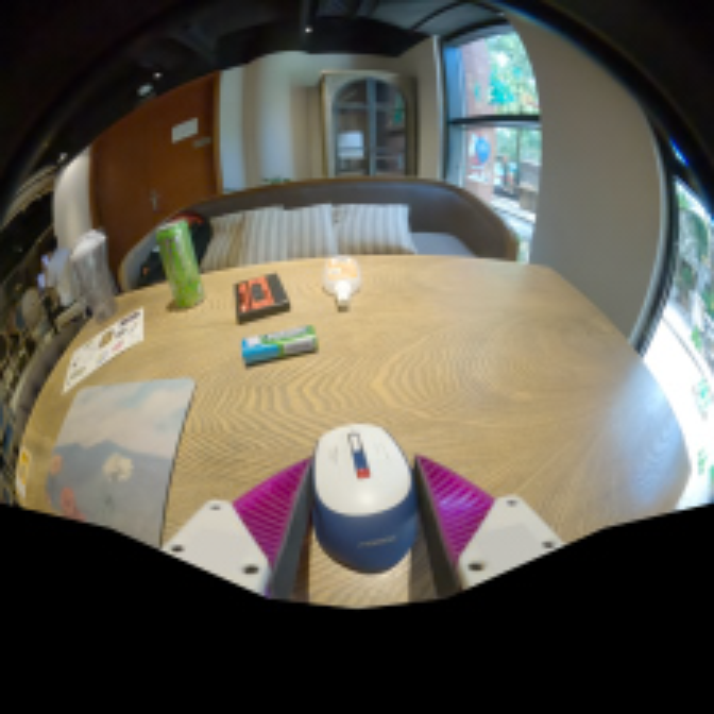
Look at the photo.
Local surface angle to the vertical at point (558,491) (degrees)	90
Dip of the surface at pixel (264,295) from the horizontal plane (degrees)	1
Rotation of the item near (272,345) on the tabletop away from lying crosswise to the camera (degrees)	15
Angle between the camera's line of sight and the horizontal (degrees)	40
